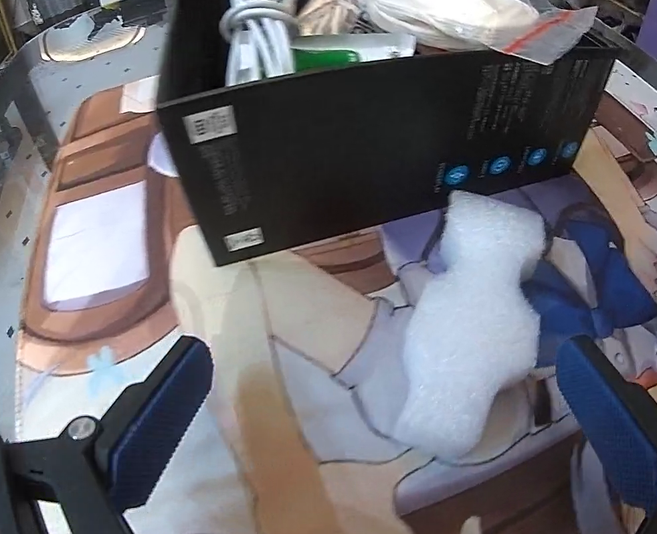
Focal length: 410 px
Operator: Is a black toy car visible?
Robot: No
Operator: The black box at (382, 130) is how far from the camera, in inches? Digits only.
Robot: 5.0
